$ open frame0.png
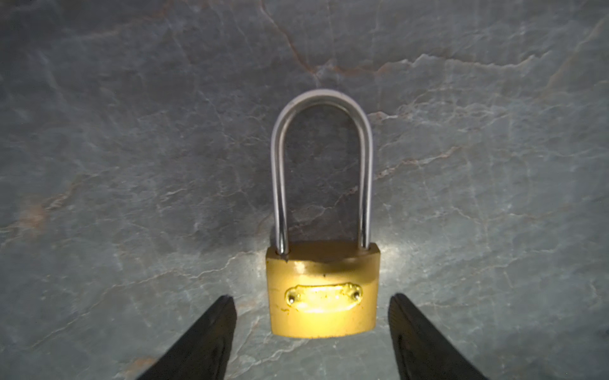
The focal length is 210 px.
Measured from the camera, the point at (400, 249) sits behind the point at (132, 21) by 3.2cm.
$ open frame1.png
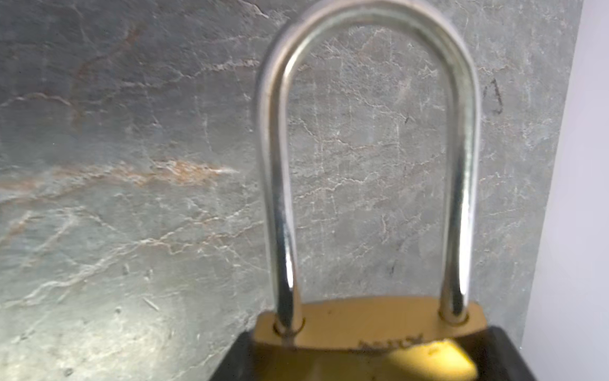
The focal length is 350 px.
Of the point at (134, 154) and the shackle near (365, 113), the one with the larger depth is the shackle near (365, 113).
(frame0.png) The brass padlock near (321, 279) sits 10.4cm from the camera.
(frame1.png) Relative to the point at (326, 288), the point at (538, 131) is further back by 17.9cm.
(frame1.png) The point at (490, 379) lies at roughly 7.8cm from the camera.
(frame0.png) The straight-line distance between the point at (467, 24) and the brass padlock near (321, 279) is 12.4cm.
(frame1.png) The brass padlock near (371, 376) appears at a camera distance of 7.8cm.
